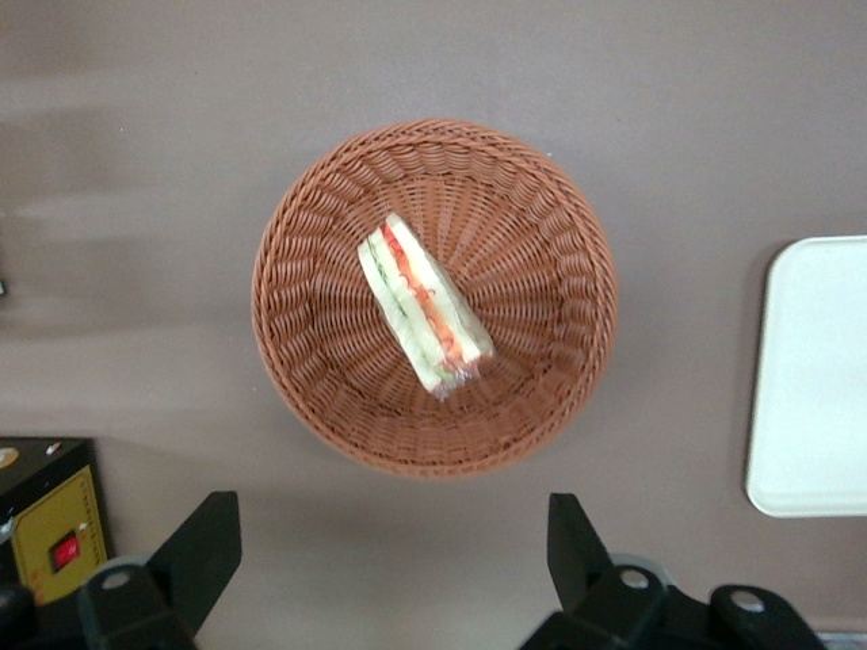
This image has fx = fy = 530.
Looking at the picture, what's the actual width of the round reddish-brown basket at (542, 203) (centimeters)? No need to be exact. 29
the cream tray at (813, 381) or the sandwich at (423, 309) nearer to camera sandwich
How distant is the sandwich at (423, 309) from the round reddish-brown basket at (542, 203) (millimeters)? 132
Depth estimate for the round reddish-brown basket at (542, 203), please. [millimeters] 416
